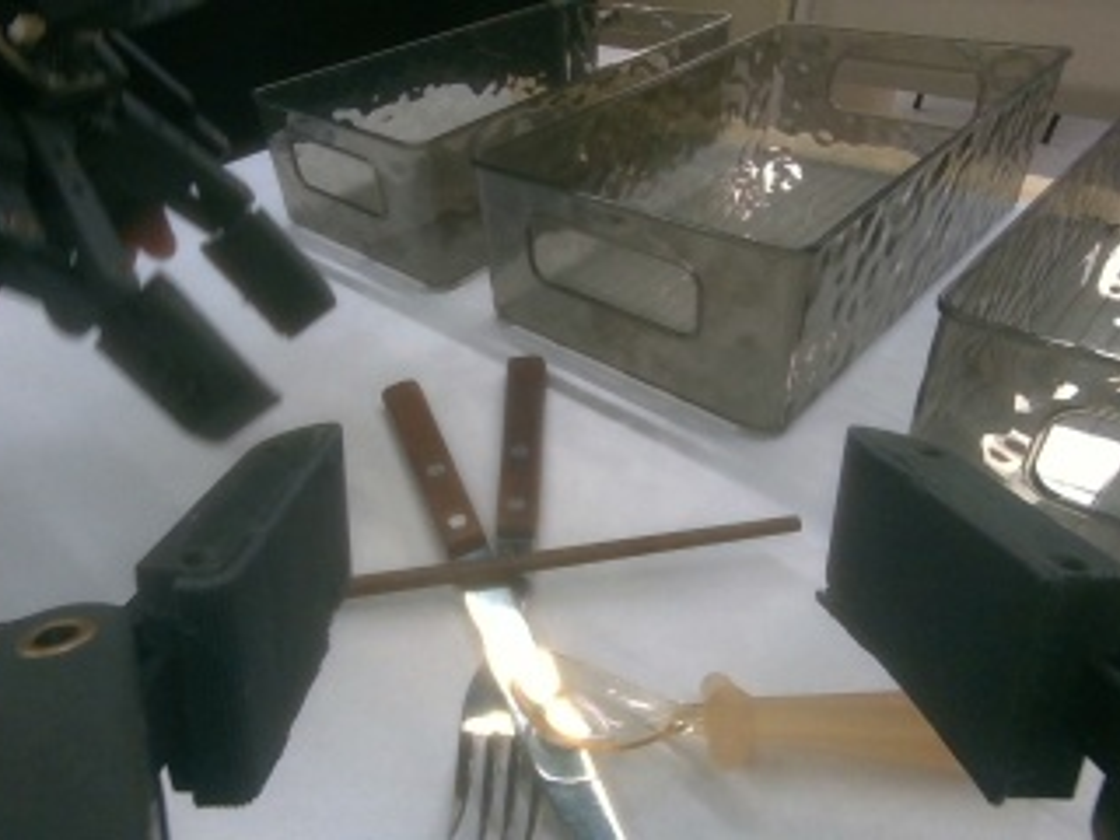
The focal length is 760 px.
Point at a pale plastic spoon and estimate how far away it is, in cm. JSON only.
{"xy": [589, 712], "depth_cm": 20.4}
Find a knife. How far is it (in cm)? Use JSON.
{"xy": [512, 656], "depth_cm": 21.8}
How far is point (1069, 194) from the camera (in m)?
0.267
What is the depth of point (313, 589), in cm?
8.7
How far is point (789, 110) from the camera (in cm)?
47.4
